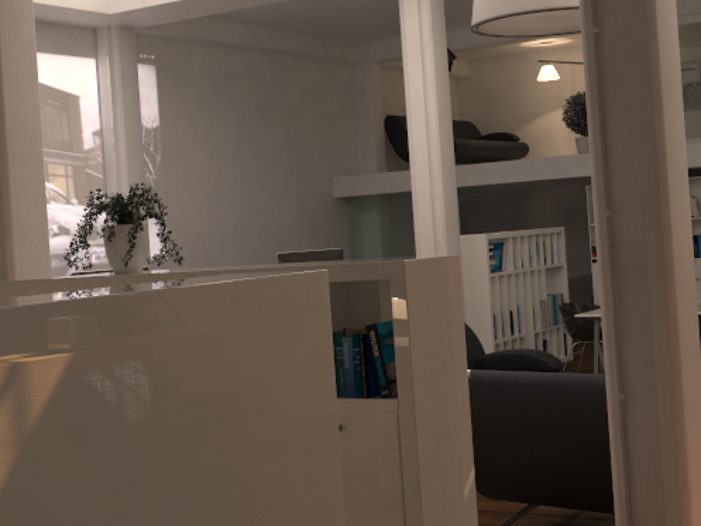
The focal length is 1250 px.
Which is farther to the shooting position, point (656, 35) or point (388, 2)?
point (388, 2)

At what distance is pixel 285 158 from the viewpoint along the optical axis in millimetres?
20418

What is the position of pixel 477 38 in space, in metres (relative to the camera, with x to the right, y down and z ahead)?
(2.13, -3.77, 20.84)

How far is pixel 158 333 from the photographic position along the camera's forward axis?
4.33 m

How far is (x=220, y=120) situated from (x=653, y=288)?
13389mm

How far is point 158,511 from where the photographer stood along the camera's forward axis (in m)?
4.30

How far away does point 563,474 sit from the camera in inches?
296

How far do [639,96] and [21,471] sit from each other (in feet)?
12.5

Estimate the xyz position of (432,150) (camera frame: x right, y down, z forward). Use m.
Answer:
(0.93, -1.29, 14.21)

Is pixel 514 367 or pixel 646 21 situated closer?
pixel 646 21

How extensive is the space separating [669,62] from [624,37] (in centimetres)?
28

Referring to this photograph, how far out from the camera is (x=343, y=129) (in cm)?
2190

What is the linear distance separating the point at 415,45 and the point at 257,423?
32.7ft

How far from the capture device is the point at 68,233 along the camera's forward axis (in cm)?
1633

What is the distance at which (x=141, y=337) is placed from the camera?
4259 mm

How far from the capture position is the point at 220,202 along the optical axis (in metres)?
19.0

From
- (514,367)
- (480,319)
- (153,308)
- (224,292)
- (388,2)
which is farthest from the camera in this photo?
(388,2)

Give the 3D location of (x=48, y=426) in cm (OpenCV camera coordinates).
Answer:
(-92, 50, 390)

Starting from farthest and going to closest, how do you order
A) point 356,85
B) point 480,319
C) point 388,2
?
point 356,85
point 388,2
point 480,319

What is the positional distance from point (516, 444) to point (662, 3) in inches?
111

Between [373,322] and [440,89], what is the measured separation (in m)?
8.25

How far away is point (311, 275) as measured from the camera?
16.8 ft
